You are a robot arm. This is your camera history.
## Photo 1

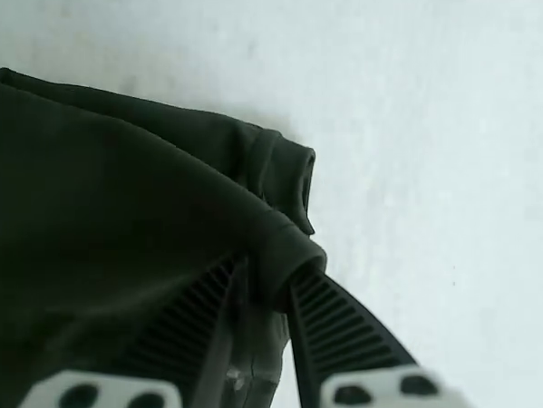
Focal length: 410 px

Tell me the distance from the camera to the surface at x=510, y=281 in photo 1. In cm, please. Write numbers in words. twenty-three centimetres
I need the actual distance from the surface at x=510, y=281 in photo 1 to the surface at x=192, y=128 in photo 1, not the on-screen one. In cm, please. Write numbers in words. twenty centimetres
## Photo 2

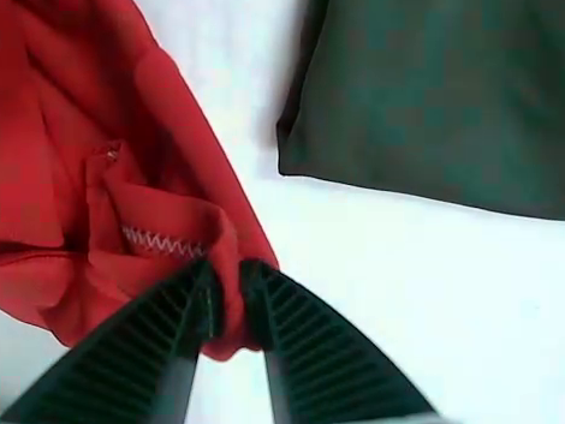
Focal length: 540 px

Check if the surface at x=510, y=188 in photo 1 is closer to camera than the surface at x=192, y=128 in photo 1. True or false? false
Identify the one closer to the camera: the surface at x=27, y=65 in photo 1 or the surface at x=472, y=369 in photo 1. the surface at x=27, y=65 in photo 1
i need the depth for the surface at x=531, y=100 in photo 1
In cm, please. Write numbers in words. twenty-one centimetres
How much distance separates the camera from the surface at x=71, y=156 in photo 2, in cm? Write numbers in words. eighteen centimetres
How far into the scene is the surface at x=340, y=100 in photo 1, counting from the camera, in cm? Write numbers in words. twenty-one centimetres
